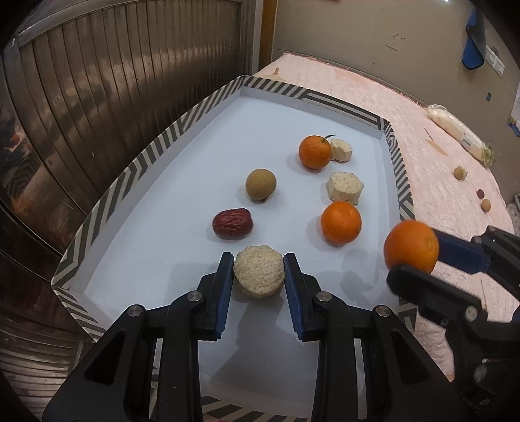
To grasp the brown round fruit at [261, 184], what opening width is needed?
2.3 cm
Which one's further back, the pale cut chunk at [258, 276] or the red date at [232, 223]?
the red date
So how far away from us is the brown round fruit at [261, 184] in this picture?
14.8 cm
